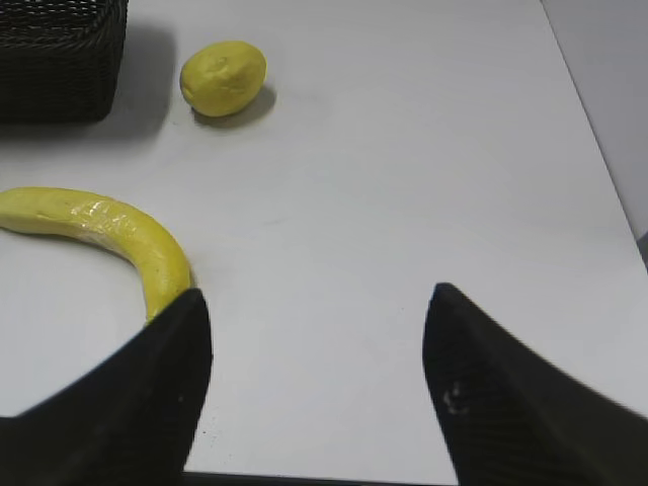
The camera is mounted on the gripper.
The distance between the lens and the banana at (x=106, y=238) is 37.5 cm.
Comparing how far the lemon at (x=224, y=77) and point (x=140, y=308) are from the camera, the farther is the lemon at (x=224, y=77).
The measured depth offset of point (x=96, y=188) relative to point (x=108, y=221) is 7.4 cm.
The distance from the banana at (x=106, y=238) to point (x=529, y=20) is 57.7 cm.
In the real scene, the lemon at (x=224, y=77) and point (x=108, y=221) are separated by 17.8 cm, point to point.
